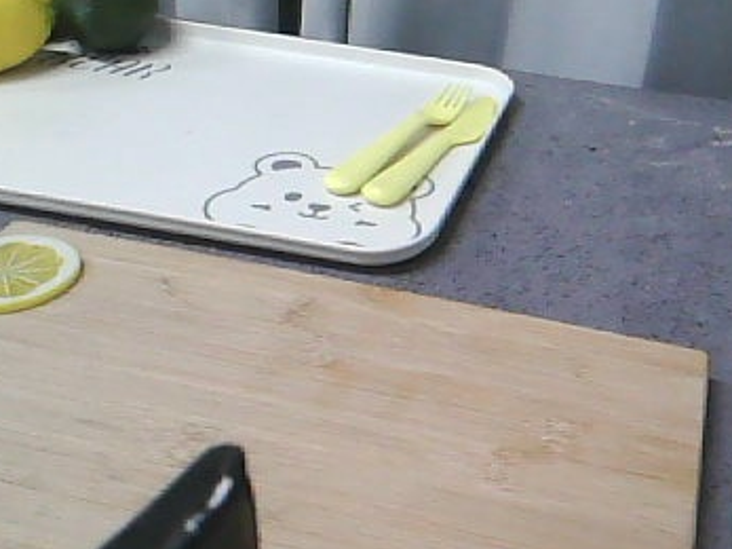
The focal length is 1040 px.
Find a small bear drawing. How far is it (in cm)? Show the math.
Position in the image: (283, 197)
Endpoints: (240, 183), (416, 218)
Size in the image = sqrt((416 - 240)**2 + (218 - 183)**2) = 179 px
Physical size ~ 10.0 cm
Depth = focal length * physical size / size in the image = 1040 * 10.0 / 179 = 58.1 cm
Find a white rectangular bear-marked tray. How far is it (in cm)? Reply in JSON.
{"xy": [207, 134], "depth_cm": 61.9}
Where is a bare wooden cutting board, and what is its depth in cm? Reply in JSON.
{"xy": [475, 476], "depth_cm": 36.1}
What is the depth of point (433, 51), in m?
0.797
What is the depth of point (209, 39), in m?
0.751
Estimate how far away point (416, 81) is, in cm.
71.5
